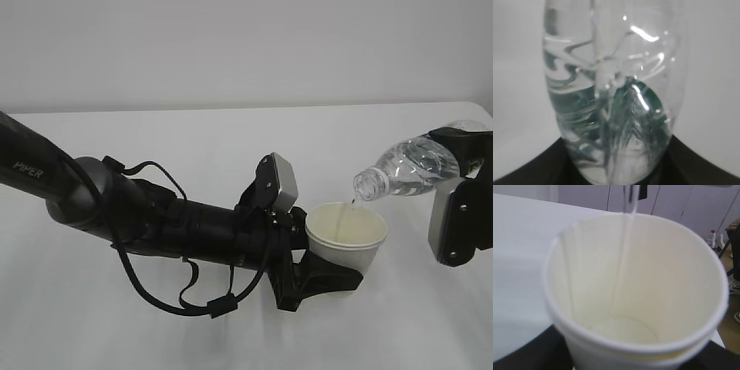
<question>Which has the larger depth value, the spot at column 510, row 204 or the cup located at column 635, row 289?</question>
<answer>The spot at column 510, row 204.</answer>
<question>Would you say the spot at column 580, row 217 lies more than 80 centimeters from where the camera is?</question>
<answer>No.</answer>
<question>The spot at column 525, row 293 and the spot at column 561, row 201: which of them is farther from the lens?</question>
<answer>The spot at column 561, row 201.</answer>
